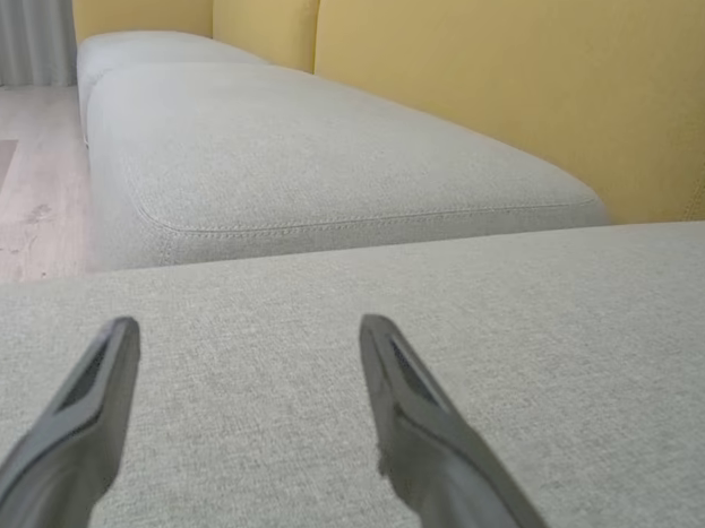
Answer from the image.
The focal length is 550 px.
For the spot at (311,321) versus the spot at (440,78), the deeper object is the spot at (440,78).
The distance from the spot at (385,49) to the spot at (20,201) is 102 cm.
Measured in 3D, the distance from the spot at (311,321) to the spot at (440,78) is 89 cm.
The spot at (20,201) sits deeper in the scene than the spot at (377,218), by 83 cm.
